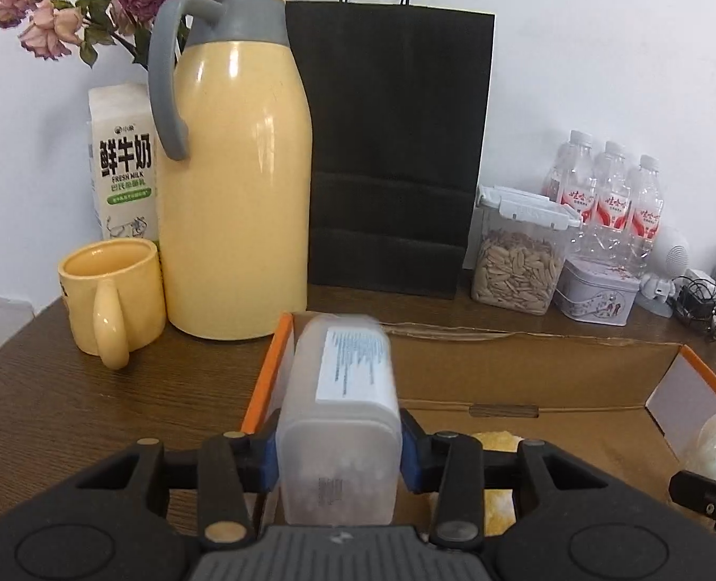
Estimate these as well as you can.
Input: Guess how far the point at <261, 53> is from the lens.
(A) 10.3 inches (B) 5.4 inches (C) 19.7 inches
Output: A
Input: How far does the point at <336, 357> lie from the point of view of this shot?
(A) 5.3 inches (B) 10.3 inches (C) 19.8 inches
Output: A
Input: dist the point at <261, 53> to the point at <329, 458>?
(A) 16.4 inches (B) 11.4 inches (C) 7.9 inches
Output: B
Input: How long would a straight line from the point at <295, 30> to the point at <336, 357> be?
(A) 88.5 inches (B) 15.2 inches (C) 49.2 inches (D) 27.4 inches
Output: B
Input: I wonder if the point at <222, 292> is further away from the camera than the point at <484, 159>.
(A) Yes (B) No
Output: B
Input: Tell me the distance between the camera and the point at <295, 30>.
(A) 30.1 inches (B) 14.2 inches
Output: B
